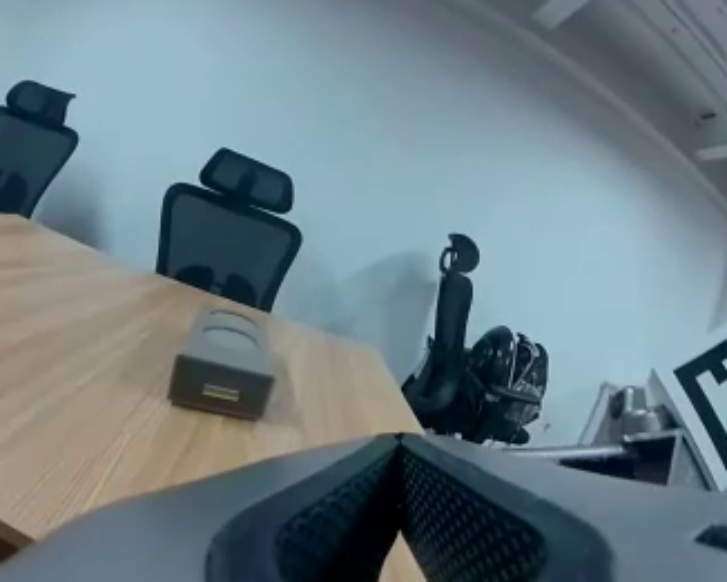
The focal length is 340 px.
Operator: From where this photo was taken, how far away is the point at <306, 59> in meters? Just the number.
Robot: 1.52
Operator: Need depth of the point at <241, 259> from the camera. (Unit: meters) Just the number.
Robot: 1.21
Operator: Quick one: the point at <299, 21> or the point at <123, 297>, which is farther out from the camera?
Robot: point at <299, 21>
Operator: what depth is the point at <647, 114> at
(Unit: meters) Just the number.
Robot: 1.69
